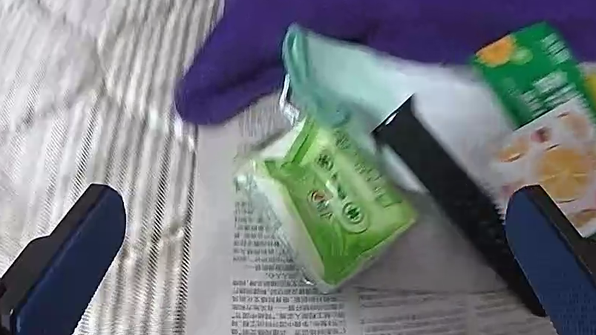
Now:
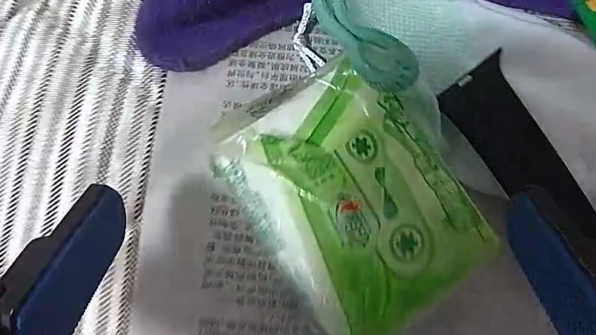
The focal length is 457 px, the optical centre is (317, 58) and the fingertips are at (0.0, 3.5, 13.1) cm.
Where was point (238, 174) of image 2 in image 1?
[251, 185]
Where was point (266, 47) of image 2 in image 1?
[263, 106]
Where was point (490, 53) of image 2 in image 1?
[405, 100]
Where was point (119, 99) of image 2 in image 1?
[167, 149]
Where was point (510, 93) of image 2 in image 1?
[417, 124]
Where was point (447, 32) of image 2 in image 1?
[377, 87]
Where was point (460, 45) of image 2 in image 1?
[387, 95]
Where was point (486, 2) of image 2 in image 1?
[410, 62]
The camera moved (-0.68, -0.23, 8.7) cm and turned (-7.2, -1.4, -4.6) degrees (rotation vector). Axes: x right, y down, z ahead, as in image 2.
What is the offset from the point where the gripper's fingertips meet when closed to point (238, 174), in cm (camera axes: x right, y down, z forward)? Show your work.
Same point in image 1: (251, 185)
Lens distortion: small
Without the rotation = (251, 185) rotated by (7.2, 1.4, 4.6) degrees = (256, 120)
Parallax in y = 120 - 174 = -54 px
Pixels from centre = 120 - 58 = 62 px
Depth = (focal length * move down - pixels from centre * move ahead) / parallax = (457 * (-0.23) - 62 * 8.7) / (-54) = (-105.11 - 539.4) / (-54) = -644.51 / (-54) = 11.9 cm
Right of the camera = (x - centre x) * depth / focal length = (238 - 317) * 11.9 / 457 = -2.1 cm
Down from the camera = (y - centre y) * depth / focal length = (174 - 58) * 11.9 / 457 = 3.0 cm
Offset = (right, down, depth) - fingertips = (-2.1, 3.0, 11.9) - (0.0, 3.5, 13.1) = (-2.1, -0.5, -1.2) cm
Between the fingers? maybe
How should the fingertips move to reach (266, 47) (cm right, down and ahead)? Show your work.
Same point in image 1: (263, 106)
Lens distortion: small
Without the rotation = (263, 106) rotated by (7.2, 1.4, 4.6) degrees = (273, 44)
Parallax in x = 273 - 266 = 7 px, too small to triangulate
Depth: about 16.5 cm
Right of the camera = (x - centre x) * depth / focal length = (266 - 317) * 16.5 / 457 = -1.8 cm
Down from the camera = (y - centre y) * depth / focal length = (47 - 58) * 16.5 / 457 = -0.4 cm
Offset = (right, down, depth) - fingertips = (-1.8, -0.4, 16.5) - (0.0, 3.5, 13.1) = (-1.8, -3.9, 3.4) cm
Between the fingers? no
